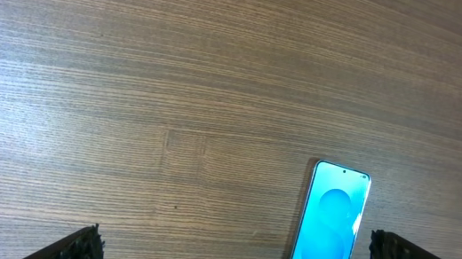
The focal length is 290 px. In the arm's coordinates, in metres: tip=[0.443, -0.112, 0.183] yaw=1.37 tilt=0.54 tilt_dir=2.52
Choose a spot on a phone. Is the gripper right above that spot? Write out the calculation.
Phone: at (339, 186)
Spot straight below the gripper: (194, 182)
Error right in the picture ≈ 0.158 m
Error up in the picture ≈ -0.006 m
Picture right, in the arm's axes = (cos(yaw), sin(yaw)) = (cos(1.37), sin(1.37)) = (0.199, 0.980)
Picture up, in the arm's axes = (-sin(yaw), cos(yaw)) = (-0.980, 0.199)
Move = error right * picture right + error up * picture up = 0.158 * (0.199, 0.980) + (-0.006) * (-0.980, 0.199) = (0.037, 0.154) m
Goal = tip + move = (0.443, -0.112) + (0.037, 0.154) = (0.480, 0.042) m
Distance to move = sqrt(0.037^2 + 0.154^2) = 0.158 m
Lined up (within 0.02 m)? 0.158 >= 0.02, so no
